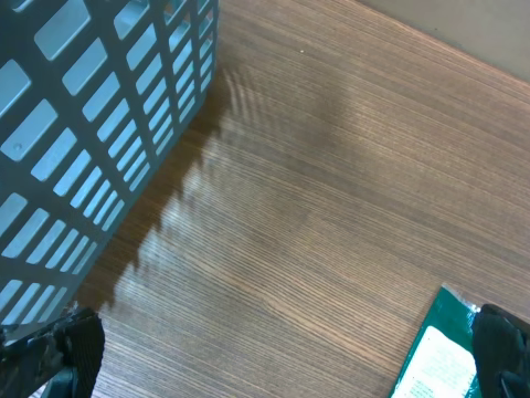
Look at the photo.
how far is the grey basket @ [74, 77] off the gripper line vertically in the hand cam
up: 5.1cm

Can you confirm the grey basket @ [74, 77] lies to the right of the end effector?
no

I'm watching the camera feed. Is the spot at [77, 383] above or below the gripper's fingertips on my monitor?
below

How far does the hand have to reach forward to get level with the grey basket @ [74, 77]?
about 9.4cm

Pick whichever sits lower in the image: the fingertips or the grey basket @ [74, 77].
the fingertips

